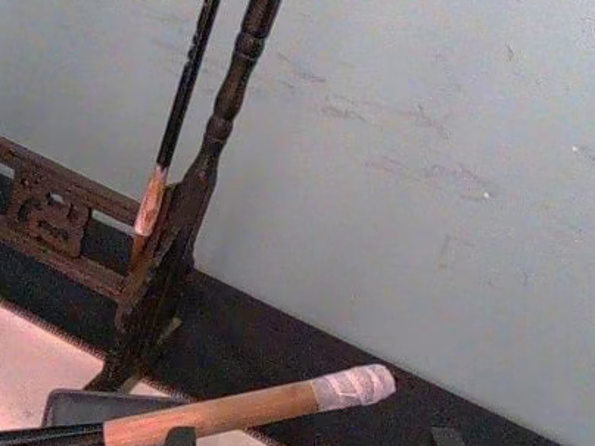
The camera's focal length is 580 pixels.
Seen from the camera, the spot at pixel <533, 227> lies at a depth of 41.1 cm.
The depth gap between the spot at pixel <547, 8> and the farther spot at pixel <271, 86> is 5.9 cm.
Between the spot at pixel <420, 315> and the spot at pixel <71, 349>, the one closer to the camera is the spot at pixel <71, 349>.
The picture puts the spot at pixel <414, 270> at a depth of 44.3 cm.
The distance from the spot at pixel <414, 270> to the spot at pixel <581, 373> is 14.7 cm.
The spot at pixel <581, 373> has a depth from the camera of 43.1 cm.
